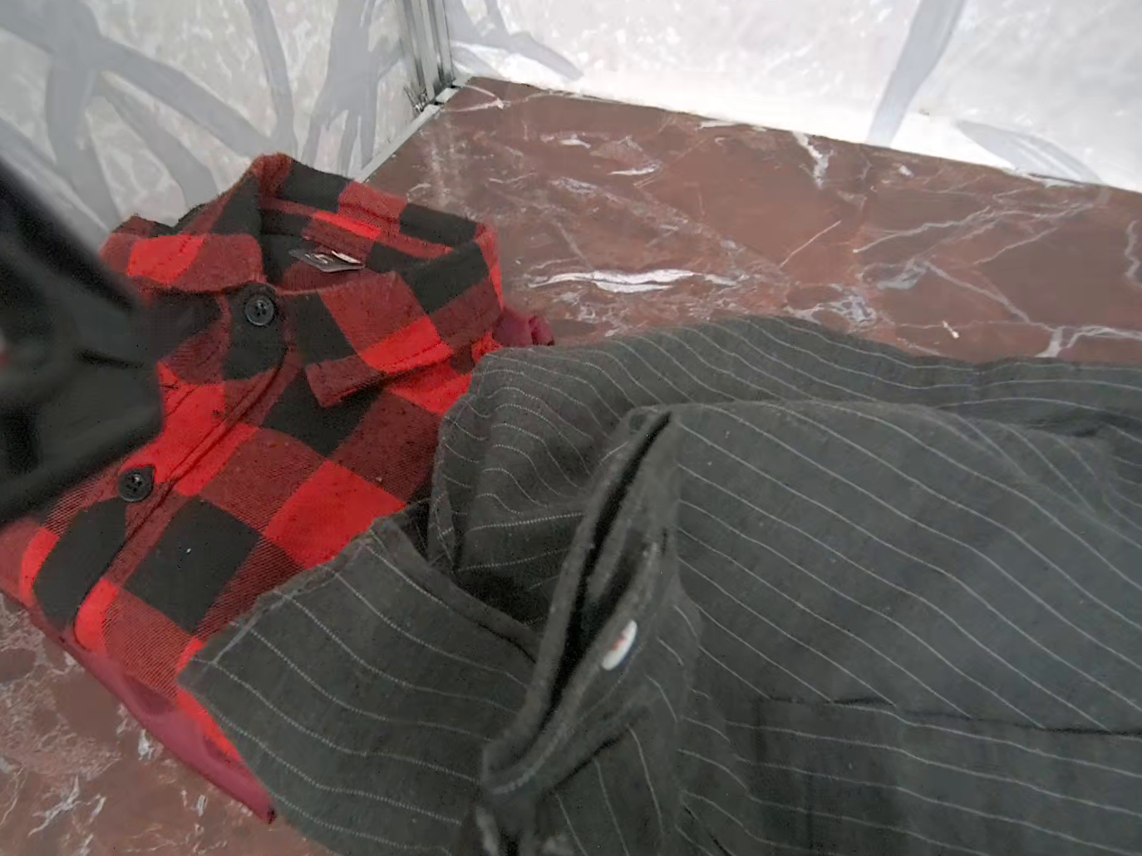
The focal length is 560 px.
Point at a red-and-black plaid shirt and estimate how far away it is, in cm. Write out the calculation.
Pixel: (321, 296)
Endpoints: (111, 688), (354, 183)
Size in pixels = sqrt((354 - 111)^2 + (688 - 183)^2) = 560 px
Physical size: about 24.8 cm
Depth = focal length * physical size / size in pixels = 560 * 24.8 / 560 = 24.8 cm
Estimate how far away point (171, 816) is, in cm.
21.6
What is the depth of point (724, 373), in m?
0.28
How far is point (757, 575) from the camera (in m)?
0.22
